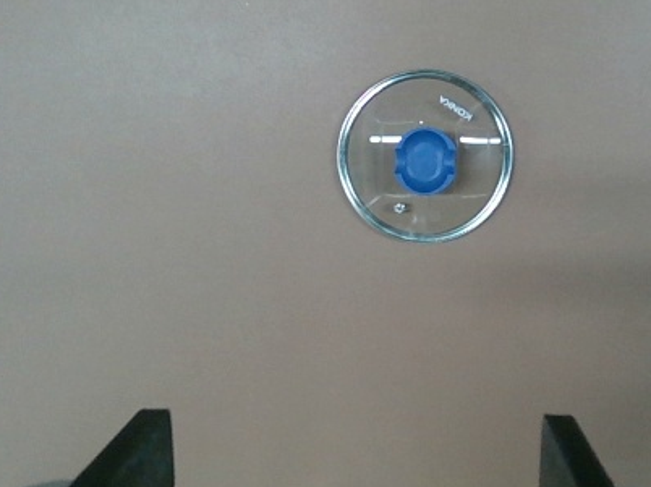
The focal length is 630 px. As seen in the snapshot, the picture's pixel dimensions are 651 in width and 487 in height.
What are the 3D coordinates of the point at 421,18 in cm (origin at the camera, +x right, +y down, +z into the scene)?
(9.2, -21.6, 58.7)

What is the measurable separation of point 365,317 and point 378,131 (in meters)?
0.194

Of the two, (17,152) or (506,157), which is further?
(17,152)

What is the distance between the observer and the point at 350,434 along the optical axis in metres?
0.692

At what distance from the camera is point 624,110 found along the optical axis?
22.68 inches

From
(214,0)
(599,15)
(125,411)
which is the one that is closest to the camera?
(599,15)

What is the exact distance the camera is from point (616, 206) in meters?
0.597

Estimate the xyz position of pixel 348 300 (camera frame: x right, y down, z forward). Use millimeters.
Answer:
(26, 58, 659)

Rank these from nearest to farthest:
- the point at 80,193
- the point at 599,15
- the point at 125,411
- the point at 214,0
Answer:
1. the point at 599,15
2. the point at 214,0
3. the point at 80,193
4. the point at 125,411

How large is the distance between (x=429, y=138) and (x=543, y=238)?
0.165 metres

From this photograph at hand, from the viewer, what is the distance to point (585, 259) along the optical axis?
24.13 inches

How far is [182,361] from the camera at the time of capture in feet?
2.302

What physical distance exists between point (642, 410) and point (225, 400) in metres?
0.446

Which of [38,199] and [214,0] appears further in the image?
[38,199]

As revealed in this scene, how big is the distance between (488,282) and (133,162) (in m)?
0.382

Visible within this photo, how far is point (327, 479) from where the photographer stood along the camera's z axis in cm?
70.8

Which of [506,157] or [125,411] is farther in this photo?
[125,411]

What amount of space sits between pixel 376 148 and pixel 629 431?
403 mm

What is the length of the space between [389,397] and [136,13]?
0.467 m

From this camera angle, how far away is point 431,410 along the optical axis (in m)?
0.672

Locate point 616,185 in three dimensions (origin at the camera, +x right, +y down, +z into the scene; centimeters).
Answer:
(28.8, -5.8, 59.2)

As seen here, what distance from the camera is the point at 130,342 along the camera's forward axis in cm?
70.6

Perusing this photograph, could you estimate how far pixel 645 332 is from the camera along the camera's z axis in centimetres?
62.0
